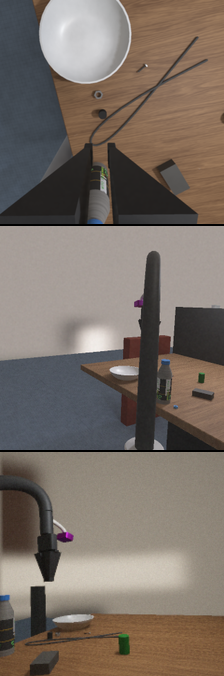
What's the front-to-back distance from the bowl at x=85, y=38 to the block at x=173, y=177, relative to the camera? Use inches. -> 2.4 in
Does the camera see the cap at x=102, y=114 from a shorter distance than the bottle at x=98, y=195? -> No
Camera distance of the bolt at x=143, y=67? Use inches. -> 12.5 in
